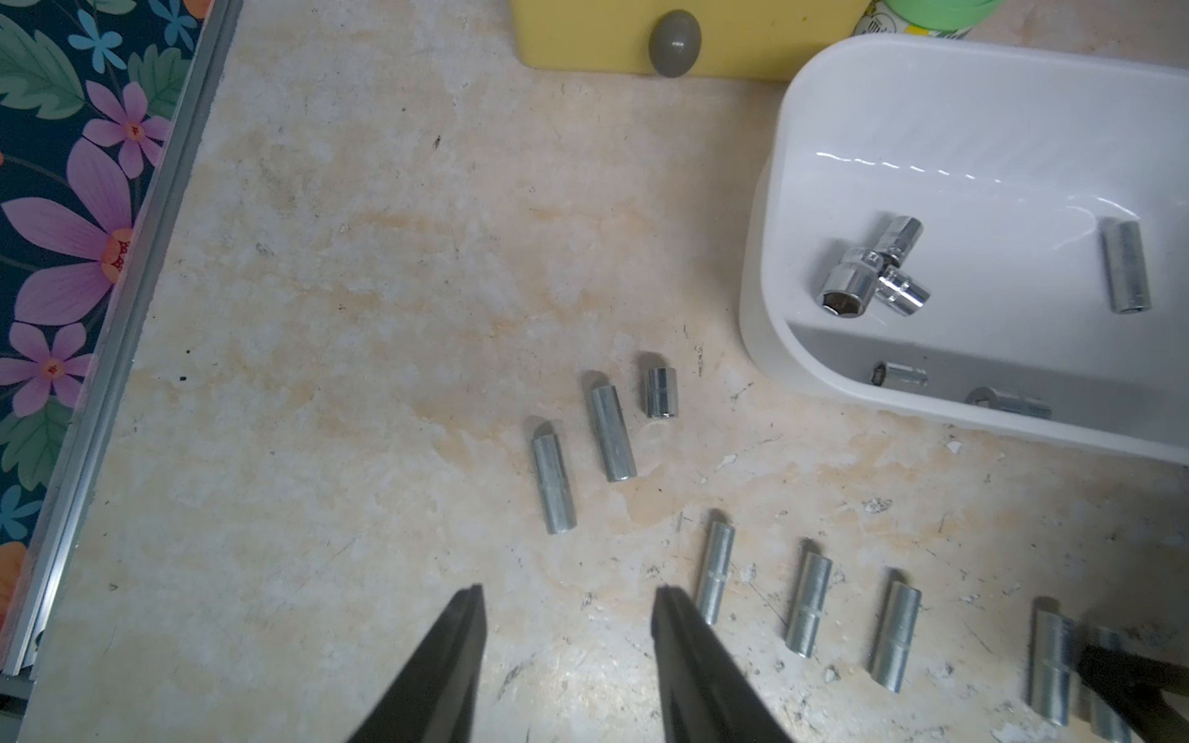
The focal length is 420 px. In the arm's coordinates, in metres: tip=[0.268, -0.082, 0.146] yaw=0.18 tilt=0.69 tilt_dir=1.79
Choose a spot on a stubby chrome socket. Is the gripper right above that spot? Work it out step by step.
Stubby chrome socket: at (848, 290)
Going straight down, the gripper lands at: (587, 528)
Gap right in the image ≈ 0.139 m
Gap up in the image ≈ 0.115 m
Image right, in the arm's axes = (cos(yaw), sin(yaw)) = (cos(0.18), sin(0.18)) = (0.984, 0.179)
Image up, in the arm's axes = (-sin(yaw), cos(yaw)) = (-0.179, 0.984)
Move = gap right × image right + gap up × image up = 0.139 × (0.984, 0.179) + 0.115 × (-0.179, 0.984) = (0.116, 0.138) m
New position = tip + move = (0.268, -0.082) + (0.116, 0.138) = (0.384, 0.056) m
Length of the move = √(0.116² + 0.138²) = 0.180 m
Lined up (within 0.02 m)? 0.180 ≥ 0.02, so no
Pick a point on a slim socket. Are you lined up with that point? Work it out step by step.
Slim socket: at (815, 568)
Going straight down, the gripper lands at: (587, 528)
Gap right in the image ≈ 0.117 m
Gap up in the image ≈ -0.017 m
Image right, in the arm's axes = (cos(yaw), sin(yaw)) = (cos(0.18), sin(0.18)) = (0.984, 0.179)
Image up, in the arm's axes = (-sin(yaw), cos(yaw)) = (-0.179, 0.984)
Move = gap right × image right + gap up × image up = 0.117 × (0.984, 0.179) + (-0.017) × (-0.179, 0.984) = (0.118, 0.004) m
New position = tip + move = (0.268, -0.082) + (0.118, 0.004) = (0.386, -0.078) m
Length of the move = √(0.118² + 0.004²) = 0.118 m
Lined up (within 0.02 m)? 0.118 ≥ 0.02, so no
